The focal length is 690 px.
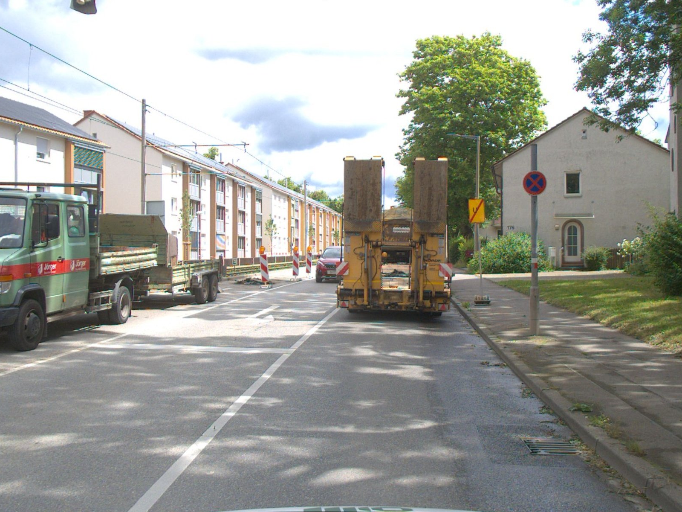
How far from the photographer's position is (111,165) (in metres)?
54.6

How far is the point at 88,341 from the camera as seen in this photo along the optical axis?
1132cm

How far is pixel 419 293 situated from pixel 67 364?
7948 mm

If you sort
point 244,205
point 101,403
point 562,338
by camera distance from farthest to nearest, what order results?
point 244,205 > point 562,338 > point 101,403

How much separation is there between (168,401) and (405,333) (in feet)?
22.0

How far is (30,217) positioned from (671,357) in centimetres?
999

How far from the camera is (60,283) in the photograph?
436 inches

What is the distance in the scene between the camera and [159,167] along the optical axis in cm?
5394

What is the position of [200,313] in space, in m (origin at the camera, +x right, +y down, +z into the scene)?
(-3.38, 1.32, 16.48)

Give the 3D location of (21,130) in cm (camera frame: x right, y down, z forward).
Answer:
(-1834, -684, 3900)

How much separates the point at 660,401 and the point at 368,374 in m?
3.45

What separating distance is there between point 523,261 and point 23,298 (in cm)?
3181

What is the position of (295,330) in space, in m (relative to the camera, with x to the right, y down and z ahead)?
(-0.88, 1.37, 13.18)

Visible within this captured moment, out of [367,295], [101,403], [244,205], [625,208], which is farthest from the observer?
[244,205]

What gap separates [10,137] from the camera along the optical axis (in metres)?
38.4

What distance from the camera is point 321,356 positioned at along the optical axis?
10164 millimetres

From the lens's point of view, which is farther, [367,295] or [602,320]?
[367,295]

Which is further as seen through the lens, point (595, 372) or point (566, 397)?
point (595, 372)

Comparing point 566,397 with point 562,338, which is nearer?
point 566,397

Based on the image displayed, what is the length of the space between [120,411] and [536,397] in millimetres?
4427

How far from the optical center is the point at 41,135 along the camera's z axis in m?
41.0

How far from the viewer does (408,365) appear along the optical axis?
958 centimetres

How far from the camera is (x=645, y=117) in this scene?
23024 millimetres
